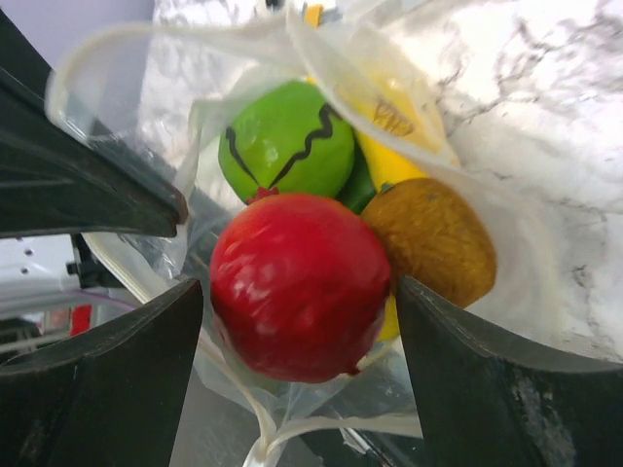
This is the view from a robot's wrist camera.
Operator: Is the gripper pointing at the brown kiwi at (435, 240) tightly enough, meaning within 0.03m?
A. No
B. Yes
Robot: A
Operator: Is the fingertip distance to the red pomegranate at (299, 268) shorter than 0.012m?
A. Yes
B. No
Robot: B
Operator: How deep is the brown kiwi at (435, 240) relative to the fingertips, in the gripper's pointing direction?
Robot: 0.017m
